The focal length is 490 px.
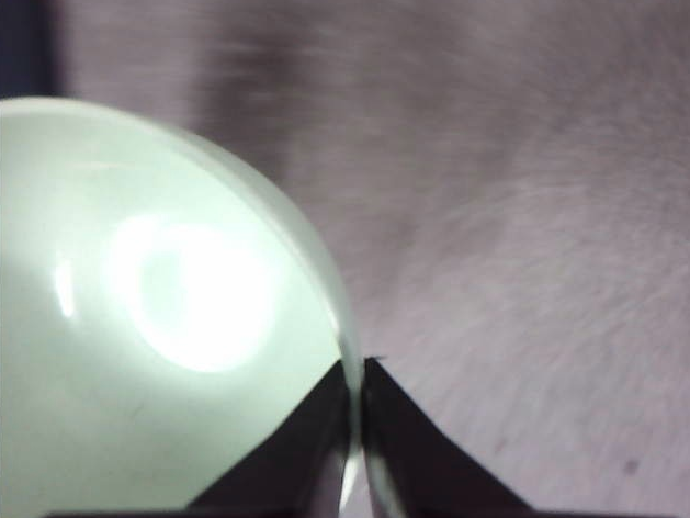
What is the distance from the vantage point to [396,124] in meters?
0.197

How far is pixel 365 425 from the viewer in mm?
107

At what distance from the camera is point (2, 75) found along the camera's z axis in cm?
23.0

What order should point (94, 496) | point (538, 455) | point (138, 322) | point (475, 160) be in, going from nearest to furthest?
point (94, 496) → point (138, 322) → point (475, 160) → point (538, 455)

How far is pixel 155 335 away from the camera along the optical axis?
0.571ft

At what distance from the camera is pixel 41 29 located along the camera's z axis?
0.714ft

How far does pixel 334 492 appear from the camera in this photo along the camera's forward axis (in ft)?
0.299

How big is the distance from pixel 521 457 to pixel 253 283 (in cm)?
14.5

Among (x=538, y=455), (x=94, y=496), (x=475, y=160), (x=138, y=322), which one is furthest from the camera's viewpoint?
(x=538, y=455)

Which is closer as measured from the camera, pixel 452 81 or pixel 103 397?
pixel 103 397

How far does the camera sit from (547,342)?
203 mm

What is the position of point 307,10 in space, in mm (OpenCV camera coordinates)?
(-15, -97, 195)

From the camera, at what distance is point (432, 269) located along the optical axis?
8.16 inches

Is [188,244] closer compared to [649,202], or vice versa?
[188,244]

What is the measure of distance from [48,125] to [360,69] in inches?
4.50

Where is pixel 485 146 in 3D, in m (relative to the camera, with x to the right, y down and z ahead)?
(0.054, -0.043, 0.191)

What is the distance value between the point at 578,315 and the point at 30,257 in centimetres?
19.5

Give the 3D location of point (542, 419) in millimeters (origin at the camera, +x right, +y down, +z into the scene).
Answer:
(84, 68, 211)

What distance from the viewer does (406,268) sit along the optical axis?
0.689 ft

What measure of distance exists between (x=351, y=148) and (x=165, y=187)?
0.274ft

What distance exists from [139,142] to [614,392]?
197mm

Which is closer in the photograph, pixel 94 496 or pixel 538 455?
pixel 94 496

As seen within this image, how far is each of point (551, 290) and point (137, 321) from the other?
0.511 feet
